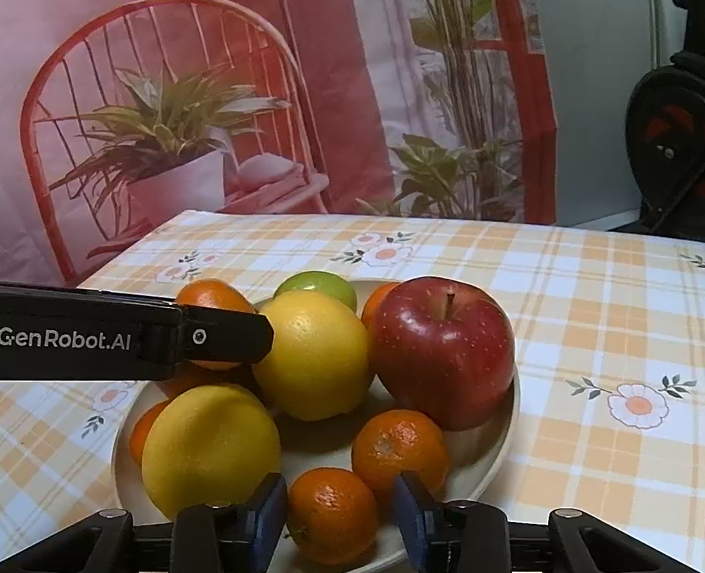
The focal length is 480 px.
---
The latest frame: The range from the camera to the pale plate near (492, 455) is 0.169 m.
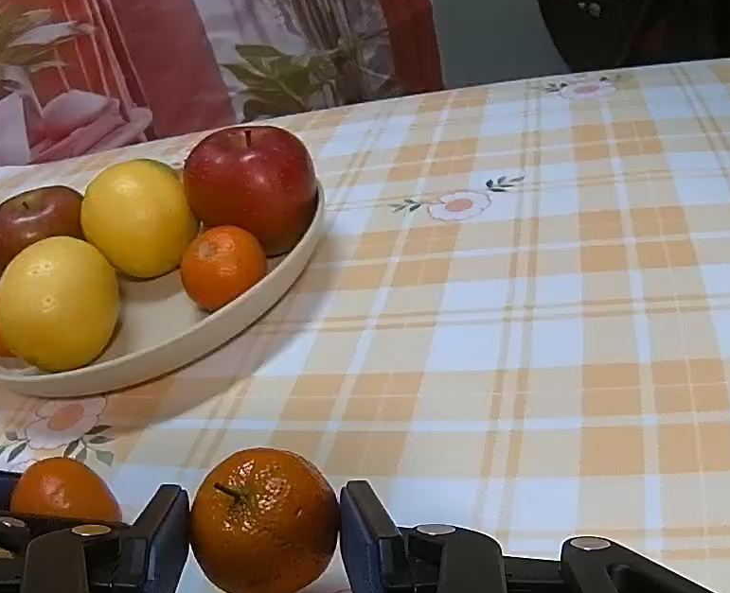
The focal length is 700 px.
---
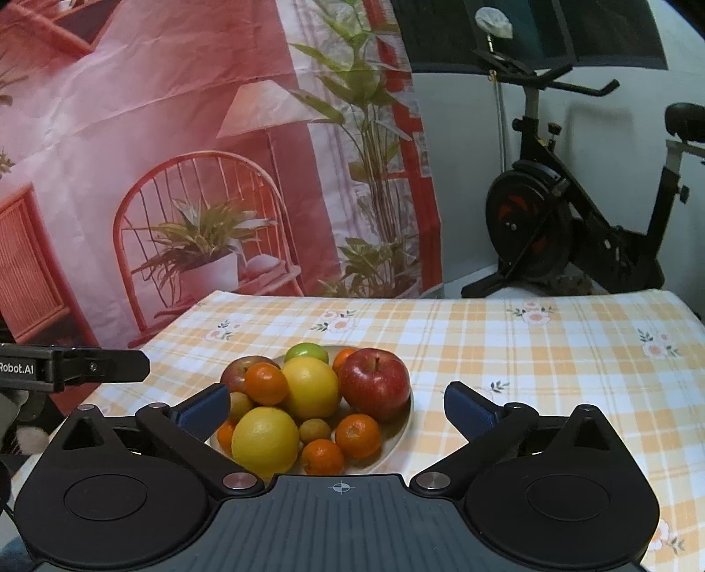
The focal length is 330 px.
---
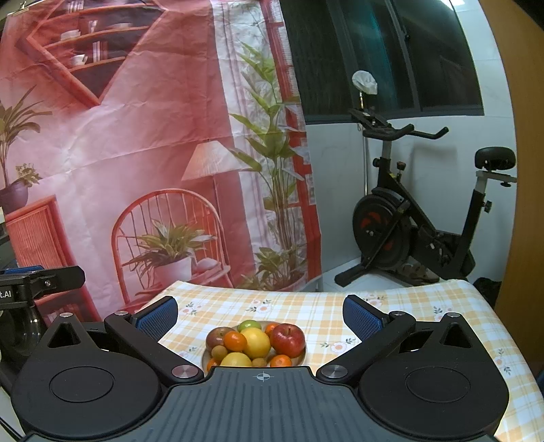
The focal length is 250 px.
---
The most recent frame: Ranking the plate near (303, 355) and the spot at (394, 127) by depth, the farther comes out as the spot at (394, 127).
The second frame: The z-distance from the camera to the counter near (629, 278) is 0.263 m.
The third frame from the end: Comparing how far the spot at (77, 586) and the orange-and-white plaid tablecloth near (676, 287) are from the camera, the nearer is the spot at (77, 586).
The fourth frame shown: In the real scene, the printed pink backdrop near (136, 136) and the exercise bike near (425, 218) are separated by 1.291 m, point to point.
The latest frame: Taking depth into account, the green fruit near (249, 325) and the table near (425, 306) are 0.393 m apart.
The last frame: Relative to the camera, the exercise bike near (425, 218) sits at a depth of 1.070 m.
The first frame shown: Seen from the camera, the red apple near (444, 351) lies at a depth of 0.178 m.
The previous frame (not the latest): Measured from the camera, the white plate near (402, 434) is 0.241 m away.
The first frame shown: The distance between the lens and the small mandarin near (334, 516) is 0.148 m.
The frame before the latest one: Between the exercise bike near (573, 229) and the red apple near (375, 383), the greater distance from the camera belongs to the exercise bike.
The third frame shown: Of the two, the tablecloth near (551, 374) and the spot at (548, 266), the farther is the spot at (548, 266).
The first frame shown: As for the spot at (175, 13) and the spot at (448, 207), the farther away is the spot at (448, 207).
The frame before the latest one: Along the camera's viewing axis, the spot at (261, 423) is 0.243 m out.
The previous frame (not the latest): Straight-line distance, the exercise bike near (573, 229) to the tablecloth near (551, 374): 0.984 m.
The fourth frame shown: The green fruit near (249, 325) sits 0.481 m from the camera.
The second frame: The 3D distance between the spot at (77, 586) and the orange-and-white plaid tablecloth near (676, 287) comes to 0.236 m.
